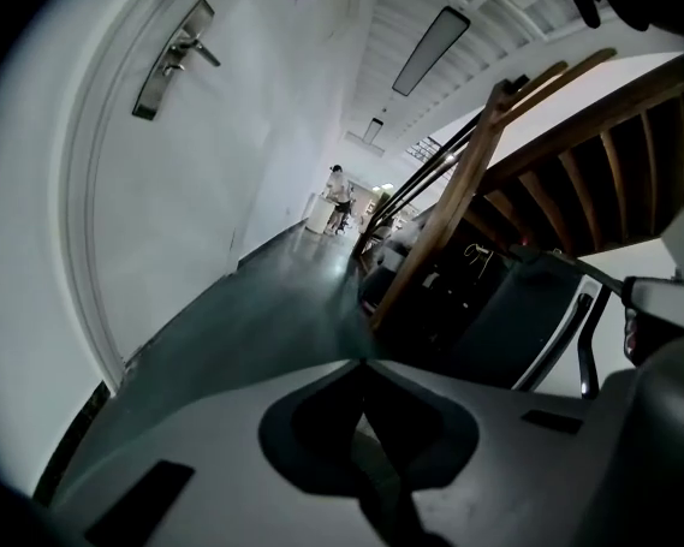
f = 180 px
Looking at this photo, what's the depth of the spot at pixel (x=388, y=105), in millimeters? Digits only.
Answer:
2155
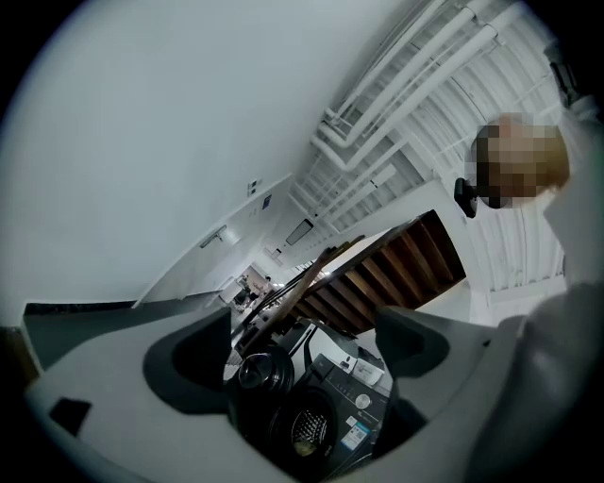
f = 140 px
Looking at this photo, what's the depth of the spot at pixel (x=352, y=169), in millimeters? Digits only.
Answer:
1285
